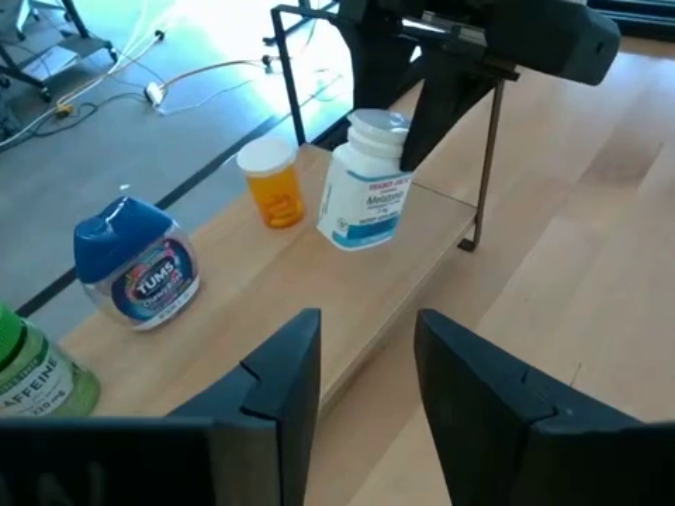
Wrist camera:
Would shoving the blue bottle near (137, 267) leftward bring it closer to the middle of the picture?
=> No
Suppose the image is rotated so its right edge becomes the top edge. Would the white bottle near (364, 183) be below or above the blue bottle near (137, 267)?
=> Above
